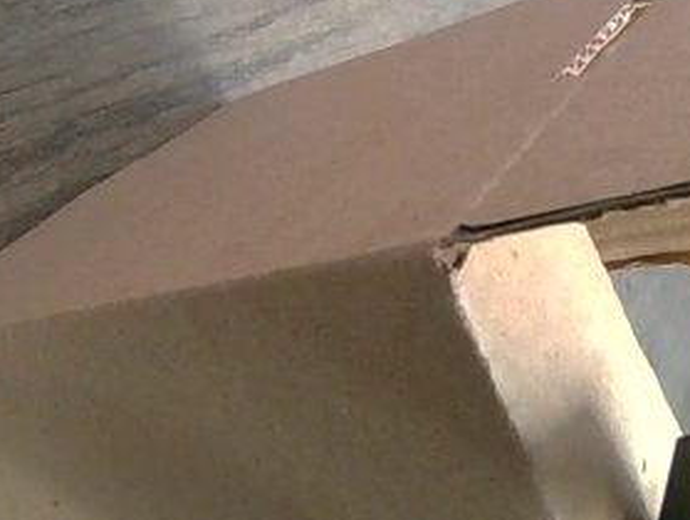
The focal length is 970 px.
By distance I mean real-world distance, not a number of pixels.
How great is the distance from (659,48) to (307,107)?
0.070 m

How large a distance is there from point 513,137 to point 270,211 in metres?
0.028

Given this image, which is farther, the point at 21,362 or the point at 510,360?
the point at 21,362

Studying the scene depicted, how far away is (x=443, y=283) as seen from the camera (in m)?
0.075

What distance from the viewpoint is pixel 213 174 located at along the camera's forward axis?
14.0cm

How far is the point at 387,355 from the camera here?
0.267 ft

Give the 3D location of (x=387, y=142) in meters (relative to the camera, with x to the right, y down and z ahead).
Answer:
(0.005, -0.014, 0.111)

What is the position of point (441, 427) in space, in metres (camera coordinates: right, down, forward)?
(0.008, 0.014, 0.082)

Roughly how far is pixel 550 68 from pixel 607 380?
36 millimetres

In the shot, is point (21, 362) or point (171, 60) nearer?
point (21, 362)

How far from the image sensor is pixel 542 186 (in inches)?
3.03

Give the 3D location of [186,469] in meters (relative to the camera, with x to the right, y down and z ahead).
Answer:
(-0.017, 0.022, 0.104)

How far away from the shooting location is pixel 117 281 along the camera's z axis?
0.106m

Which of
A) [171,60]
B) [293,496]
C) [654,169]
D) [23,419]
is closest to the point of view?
[654,169]

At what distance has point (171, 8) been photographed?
0.203 meters

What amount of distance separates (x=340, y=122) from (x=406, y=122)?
0.019 meters

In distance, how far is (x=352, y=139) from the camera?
12.0cm

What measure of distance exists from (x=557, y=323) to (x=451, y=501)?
19mm

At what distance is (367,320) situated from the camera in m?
0.081

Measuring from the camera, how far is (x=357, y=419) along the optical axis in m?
0.087

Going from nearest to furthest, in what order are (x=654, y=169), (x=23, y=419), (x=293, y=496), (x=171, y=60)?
(x=654, y=169)
(x=293, y=496)
(x=23, y=419)
(x=171, y=60)

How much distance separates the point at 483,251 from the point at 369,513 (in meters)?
0.028

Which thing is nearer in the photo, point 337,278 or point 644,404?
point 337,278
